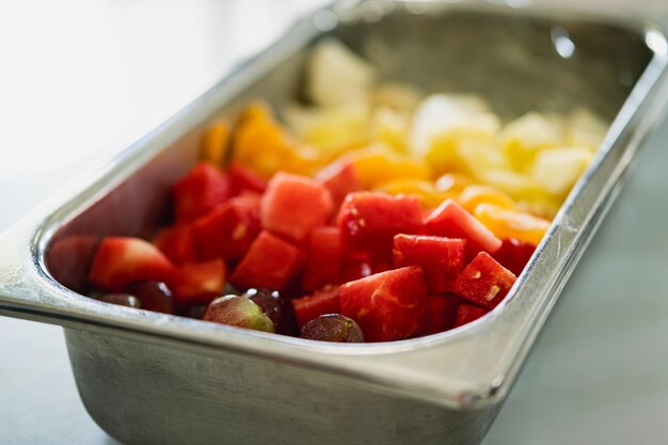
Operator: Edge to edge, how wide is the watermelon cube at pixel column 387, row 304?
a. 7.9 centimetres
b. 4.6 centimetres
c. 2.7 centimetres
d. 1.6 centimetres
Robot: c
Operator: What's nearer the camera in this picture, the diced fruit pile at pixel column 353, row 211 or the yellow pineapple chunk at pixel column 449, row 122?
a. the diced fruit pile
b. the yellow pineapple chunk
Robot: a
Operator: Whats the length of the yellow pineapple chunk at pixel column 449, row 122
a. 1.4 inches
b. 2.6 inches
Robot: a
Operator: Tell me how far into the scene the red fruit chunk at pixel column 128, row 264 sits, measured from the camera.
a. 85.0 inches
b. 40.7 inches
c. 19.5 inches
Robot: c
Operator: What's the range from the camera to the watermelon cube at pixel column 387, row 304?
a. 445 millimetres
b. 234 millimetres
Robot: a
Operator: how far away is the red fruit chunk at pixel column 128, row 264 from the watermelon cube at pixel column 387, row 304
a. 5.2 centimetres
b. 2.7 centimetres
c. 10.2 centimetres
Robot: c
